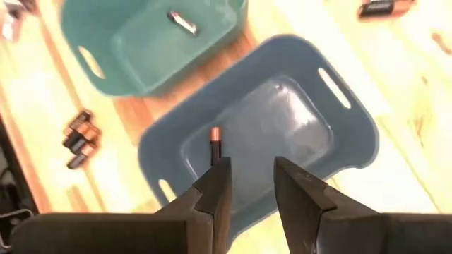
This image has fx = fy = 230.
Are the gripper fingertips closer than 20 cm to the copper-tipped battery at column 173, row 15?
No.
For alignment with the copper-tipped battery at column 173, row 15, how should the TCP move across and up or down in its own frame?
Left 8.5 cm; up 9.1 cm.
